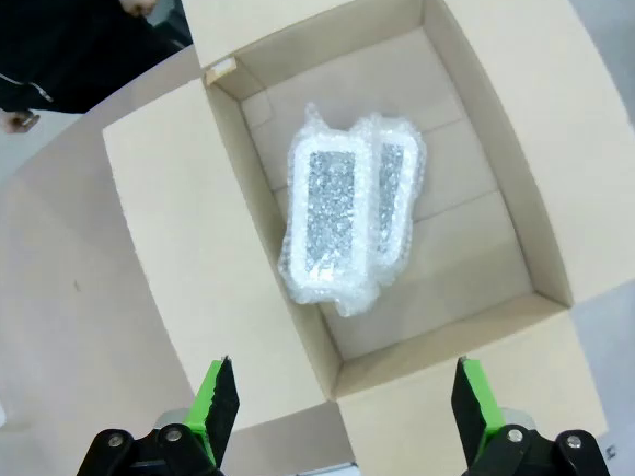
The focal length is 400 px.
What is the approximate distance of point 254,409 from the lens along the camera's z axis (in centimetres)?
35.7

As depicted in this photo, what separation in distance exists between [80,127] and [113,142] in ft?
0.720

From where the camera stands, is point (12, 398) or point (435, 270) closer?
point (435, 270)

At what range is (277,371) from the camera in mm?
358

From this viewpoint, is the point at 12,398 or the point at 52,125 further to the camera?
the point at 52,125

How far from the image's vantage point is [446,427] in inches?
13.47

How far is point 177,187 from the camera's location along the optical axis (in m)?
0.362

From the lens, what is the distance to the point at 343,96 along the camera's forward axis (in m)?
0.446

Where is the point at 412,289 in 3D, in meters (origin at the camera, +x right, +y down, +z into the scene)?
(0.109, 0.059, 0.442)

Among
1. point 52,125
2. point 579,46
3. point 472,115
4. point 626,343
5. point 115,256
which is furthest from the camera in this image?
point 52,125

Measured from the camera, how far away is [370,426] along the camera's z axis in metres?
0.355

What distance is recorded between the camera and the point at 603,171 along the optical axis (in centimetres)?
30.2

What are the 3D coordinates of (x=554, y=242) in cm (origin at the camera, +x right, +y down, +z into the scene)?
(22.0, 0.2, 32.3)

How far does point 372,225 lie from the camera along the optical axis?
1.179ft

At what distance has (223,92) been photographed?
0.423 m

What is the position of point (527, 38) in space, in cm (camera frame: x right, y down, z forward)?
(20.0, -19.4, 31.0)

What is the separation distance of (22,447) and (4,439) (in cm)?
7.1

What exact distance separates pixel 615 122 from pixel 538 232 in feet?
0.465

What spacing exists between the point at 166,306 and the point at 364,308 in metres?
0.189

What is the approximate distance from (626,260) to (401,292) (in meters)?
0.253

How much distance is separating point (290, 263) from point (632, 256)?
336 mm

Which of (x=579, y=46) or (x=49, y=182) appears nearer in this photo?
(x=579, y=46)

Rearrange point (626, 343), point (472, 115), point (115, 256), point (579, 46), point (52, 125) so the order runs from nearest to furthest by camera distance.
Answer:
point (579, 46) < point (472, 115) < point (115, 256) < point (626, 343) < point (52, 125)
